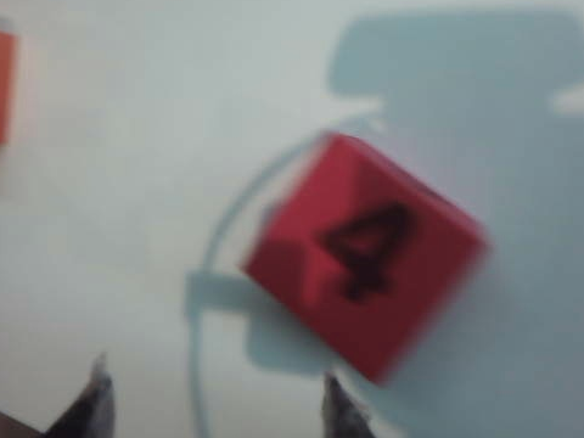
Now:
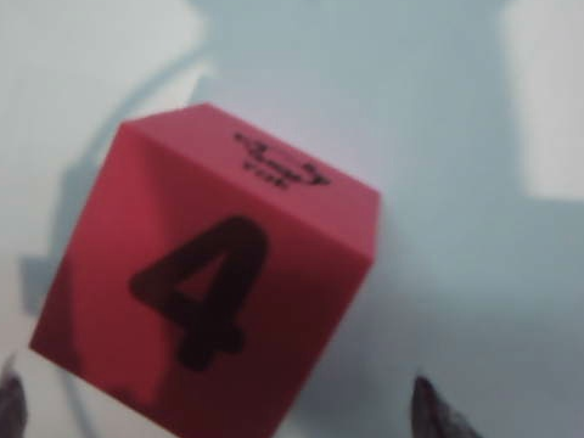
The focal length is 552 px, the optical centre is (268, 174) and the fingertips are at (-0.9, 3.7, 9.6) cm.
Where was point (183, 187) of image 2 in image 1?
[368, 181]
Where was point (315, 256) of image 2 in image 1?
[444, 236]
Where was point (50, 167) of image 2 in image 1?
[238, 170]
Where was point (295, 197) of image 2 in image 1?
[435, 200]
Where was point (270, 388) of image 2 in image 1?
[398, 320]
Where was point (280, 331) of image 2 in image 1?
[412, 282]
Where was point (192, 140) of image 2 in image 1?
[372, 157]
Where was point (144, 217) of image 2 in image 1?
[339, 196]
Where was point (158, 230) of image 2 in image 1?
[348, 206]
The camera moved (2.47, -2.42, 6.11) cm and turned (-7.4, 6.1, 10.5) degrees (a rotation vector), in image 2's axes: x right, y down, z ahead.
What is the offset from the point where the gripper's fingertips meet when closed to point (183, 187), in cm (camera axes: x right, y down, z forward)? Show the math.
Same point in image 1: (368, 181)
Lens distortion: small
Corrected for the turn = (368, 181) rotated by (7.4, -6.1, -10.5) degrees = (302, 97)
Disparity in x = 302 − 183 = 119 px
Pixels from centre = 302 − 268 = 34 px
Depth = (focal length × move right − pixels from centre × move ahead) ÷ disparity = (552 × 2.47 − 34 × 6.11) ÷ 119 = (1363.44 − 207.74) ÷ 119 = 1155.7 ÷ 119 = 9.7 cm
Right of the camera = (x − centre x) × depth ÷ focal length = (183 − 268) × 9.7 ÷ 552 = -1.5 cm
Down from the camera = (y − centre y) × depth ÷ focal length = (187 − 174) × 9.7 ÷ 552 = 0.2 cm
From the fingertips = (right, down, depth) − fingertips = (-1.5, 0.2, 9.7) − (-0.9, 3.7, 9.6) = (-0.6, -3.5, 0.1) cm
If I closed now, would that point be between the fingertips? no
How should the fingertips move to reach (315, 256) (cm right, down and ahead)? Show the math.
Same point in image 1: (444, 236)
Lens distortion: small
Corrected for the turn = (444, 236) rotated by (7.4, -6.1, -10.5) degrees = (383, 137)
Disparity in y = 137 − 256 = -119 px
Pixels from centre = 137 − 174 = -37 px
Depth = (focal length × move down − pixels from centre × move ahead) ÷ disparity = (552 × (-2.42) − (-37) × 6.11) ÷ (-119) = (-1335.84 − (-226.07)) ÷ (-119) = -1109.77 ÷ (-119) = 9.3 cm
Right of the camera = (x − centre x) × depth ÷ focal length = (315 − 268) × 9.3 ÷ 552 = 0.8 cm
Down from the camera = (y − centre y) × depth ÷ focal length = (256 − 174) × 9.3 ÷ 552 = 1.4 cm
From the fingertips = (right, down, depth) − fingertips = (0.8, 1.4, 9.3) − (-0.9, 3.7, 9.6) = (1.7, -2.3, -0.3) cm
If I closed now, would that point be between the fingertips? no
